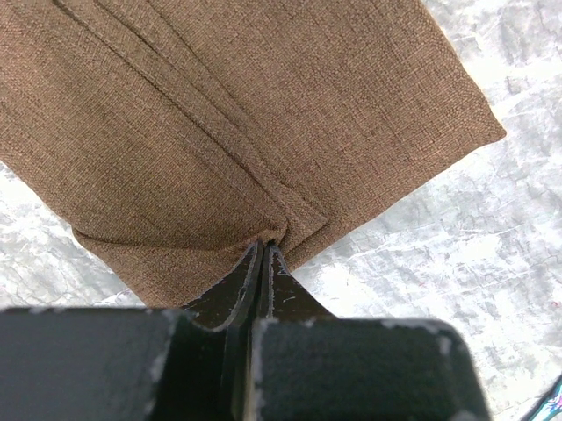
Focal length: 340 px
If I'm looking through this camera, how far away is the surface at (74, 281)?
171 mm
How far away does the surface at (480, 22) sit from the point where this was shot?
128 mm
depth from camera for the surface at (196, 105)
141 mm
the depth at the surface at (493, 188)?
145 mm
For this image, determine the depth of the surface at (137, 185).
152 mm
